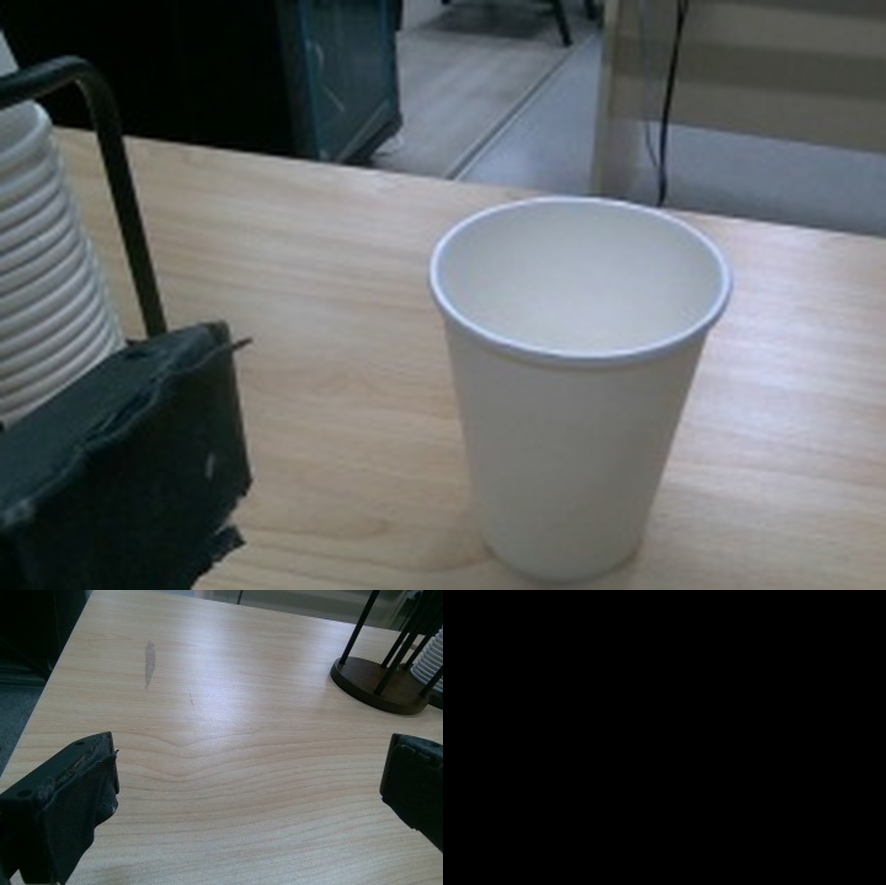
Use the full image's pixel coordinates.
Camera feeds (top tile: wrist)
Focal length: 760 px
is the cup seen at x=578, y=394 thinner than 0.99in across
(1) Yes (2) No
2
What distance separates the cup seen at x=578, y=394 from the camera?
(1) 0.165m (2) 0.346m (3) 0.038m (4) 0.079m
1
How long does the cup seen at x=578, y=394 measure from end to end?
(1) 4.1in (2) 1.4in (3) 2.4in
1
